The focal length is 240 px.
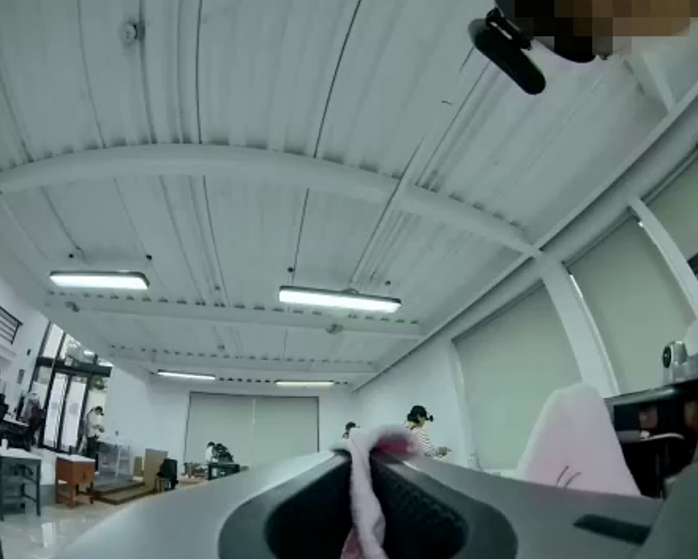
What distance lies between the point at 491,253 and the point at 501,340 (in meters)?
1.03

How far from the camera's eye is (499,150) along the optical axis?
147.7 cm

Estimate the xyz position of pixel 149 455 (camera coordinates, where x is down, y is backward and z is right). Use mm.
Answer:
(3569, -3439, -4491)

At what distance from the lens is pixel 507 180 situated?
1.66 m

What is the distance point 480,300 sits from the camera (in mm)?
2776

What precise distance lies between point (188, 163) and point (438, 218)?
167.9 cm

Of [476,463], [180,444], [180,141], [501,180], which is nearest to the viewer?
[180,141]

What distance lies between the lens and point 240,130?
4.474 feet

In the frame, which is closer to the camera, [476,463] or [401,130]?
[401,130]

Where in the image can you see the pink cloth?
(378, 555)

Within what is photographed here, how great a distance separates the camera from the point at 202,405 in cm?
427.0

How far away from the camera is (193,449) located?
12.030 ft

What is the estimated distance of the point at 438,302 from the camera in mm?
3002

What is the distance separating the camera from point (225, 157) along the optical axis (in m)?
1.34

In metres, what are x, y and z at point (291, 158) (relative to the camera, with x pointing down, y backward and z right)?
(-0.772, -1.476, -0.361)

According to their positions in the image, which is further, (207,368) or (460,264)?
(207,368)

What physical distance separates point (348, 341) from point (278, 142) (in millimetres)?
3105

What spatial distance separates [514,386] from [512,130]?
2.39 metres
